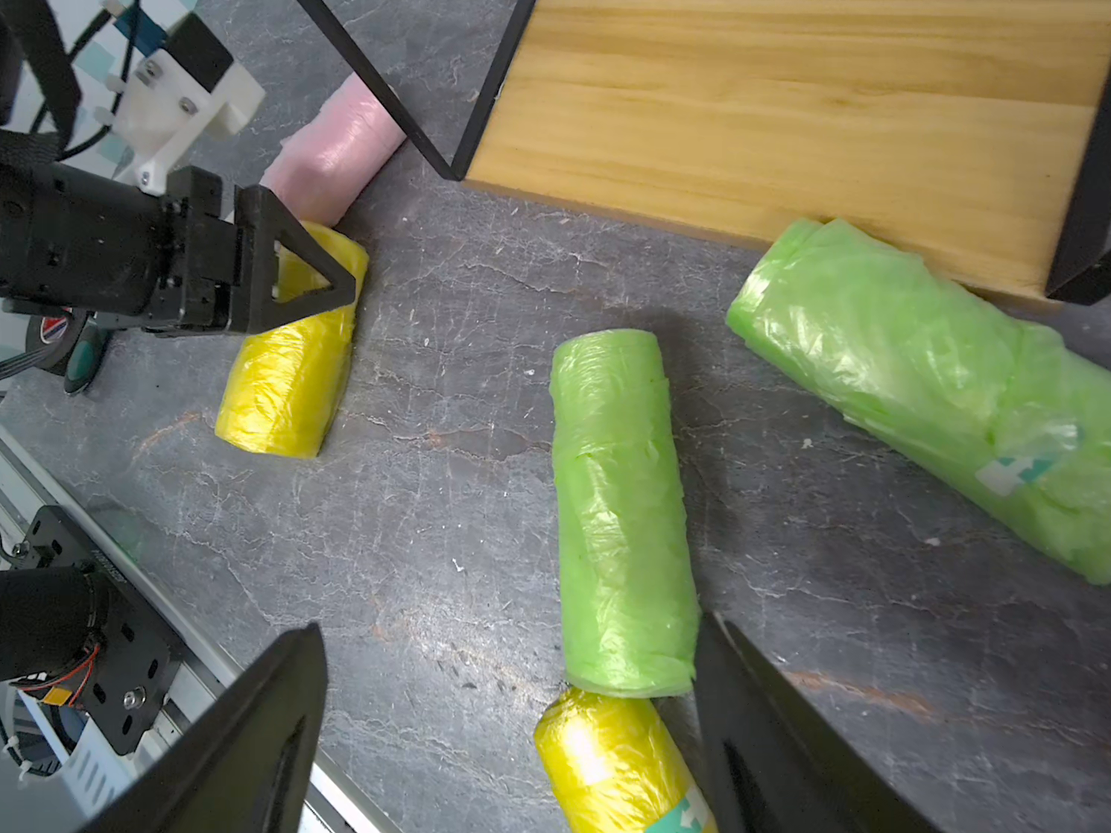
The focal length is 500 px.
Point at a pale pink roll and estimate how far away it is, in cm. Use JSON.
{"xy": [341, 147], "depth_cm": 32.1}
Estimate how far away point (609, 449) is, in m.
0.204
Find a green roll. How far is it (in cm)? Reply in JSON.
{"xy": [1081, 461], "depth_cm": 15.2}
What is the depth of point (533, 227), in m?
0.300
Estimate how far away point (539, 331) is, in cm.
28.2
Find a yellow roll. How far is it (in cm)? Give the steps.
Location: (624, 787)
Edge pixels: (560, 805), (678, 751)
Size in the image = sqrt((678 - 560)^2 + (805 - 751)^2) = 130 px
True size: about 4.8 cm
Distance = focal length * true size / size in the image = 500 * 4.8 / 130 = 18.5 cm
